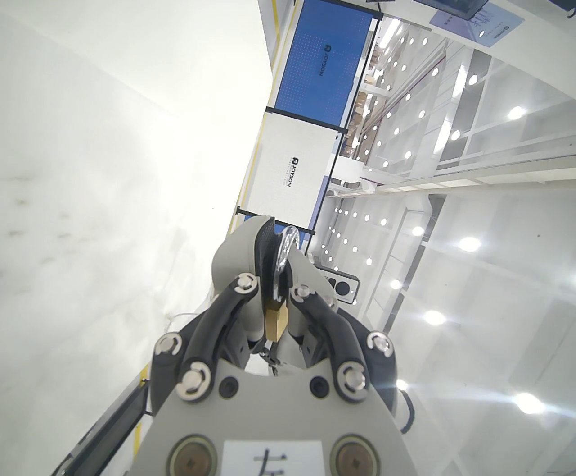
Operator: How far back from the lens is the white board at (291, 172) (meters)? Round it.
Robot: 2.97
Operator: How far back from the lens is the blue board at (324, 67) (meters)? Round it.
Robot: 2.60
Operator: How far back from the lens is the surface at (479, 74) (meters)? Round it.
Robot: 7.76
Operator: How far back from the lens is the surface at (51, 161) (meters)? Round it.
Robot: 0.11
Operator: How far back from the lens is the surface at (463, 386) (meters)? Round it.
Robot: 6.29
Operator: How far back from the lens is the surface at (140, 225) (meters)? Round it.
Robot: 0.22
